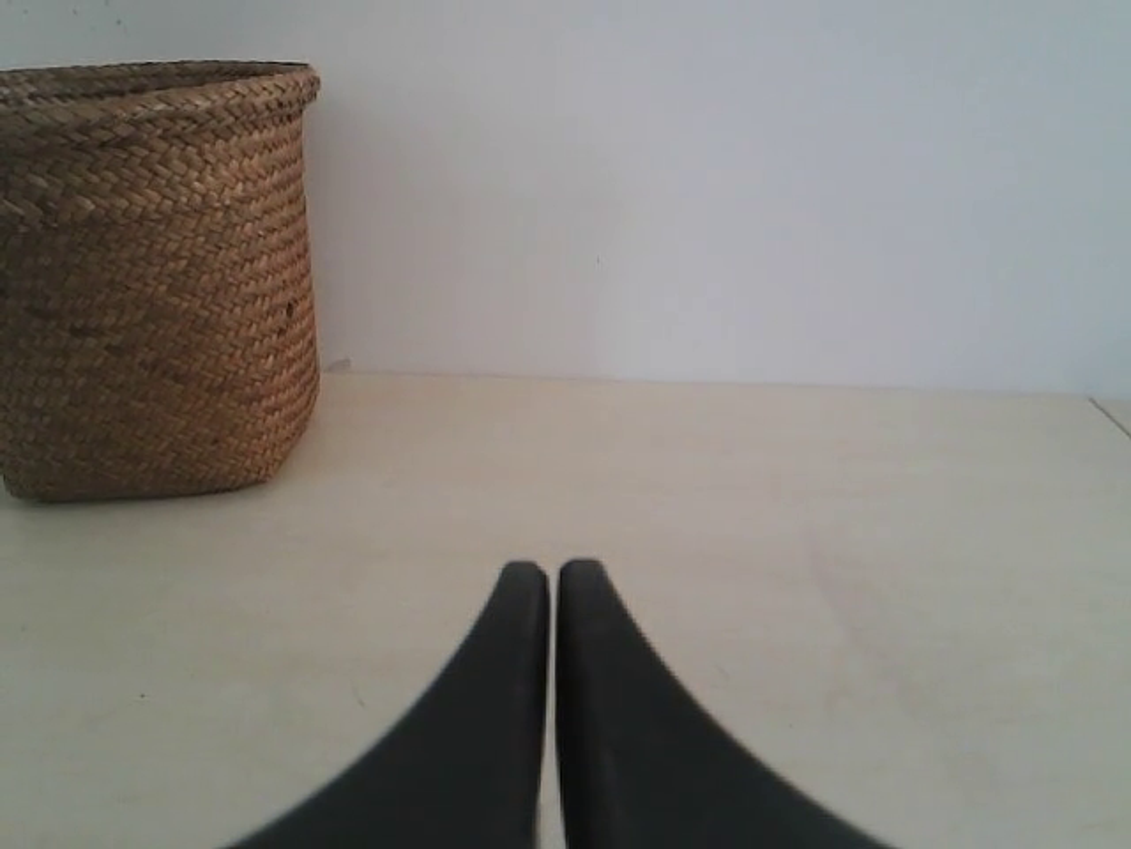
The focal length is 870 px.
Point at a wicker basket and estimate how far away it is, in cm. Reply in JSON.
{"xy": [152, 285], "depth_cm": 47.3}
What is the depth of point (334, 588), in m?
0.46
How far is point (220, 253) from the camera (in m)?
0.49
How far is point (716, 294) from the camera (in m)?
0.66
